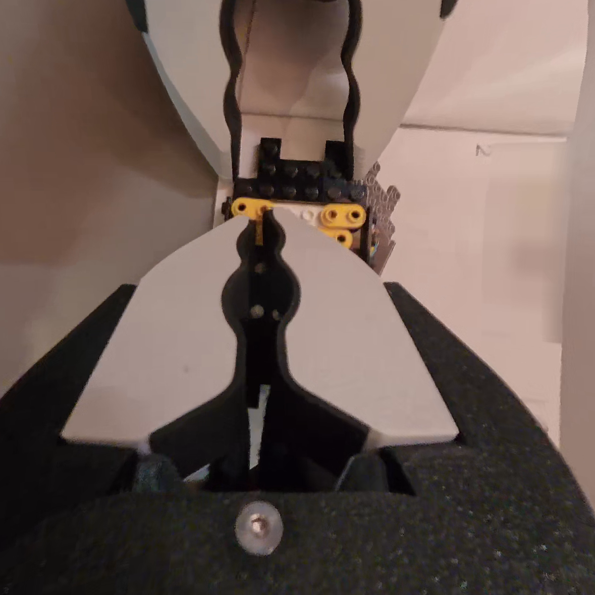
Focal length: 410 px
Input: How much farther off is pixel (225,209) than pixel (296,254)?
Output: Pixel (225,209) is 44 millimeters farther back.
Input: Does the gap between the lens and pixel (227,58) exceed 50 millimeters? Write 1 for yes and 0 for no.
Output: 1
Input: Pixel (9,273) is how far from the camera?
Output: Close to 156 millimeters.
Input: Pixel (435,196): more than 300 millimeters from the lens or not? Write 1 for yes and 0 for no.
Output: 0
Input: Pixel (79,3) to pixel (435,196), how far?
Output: Around 168 millimeters.
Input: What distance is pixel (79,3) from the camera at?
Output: 151 millimeters or so.
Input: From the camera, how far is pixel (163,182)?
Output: It's about 154 millimeters away.
